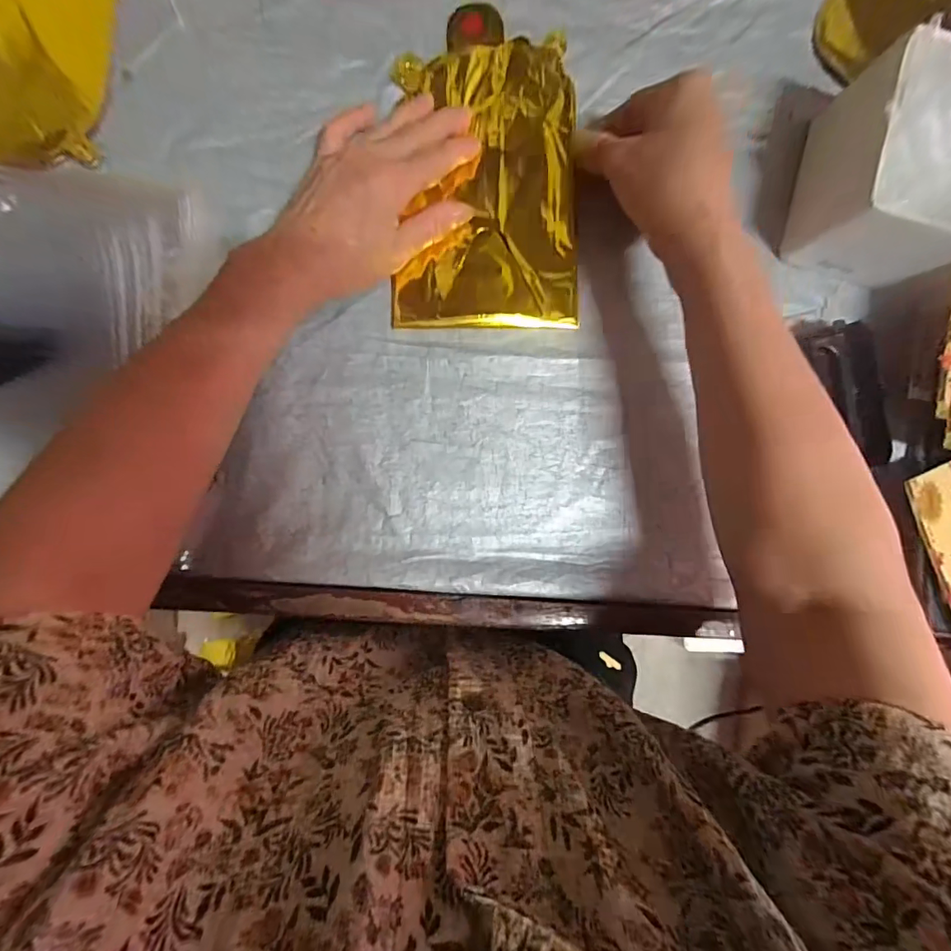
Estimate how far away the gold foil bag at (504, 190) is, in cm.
33.9
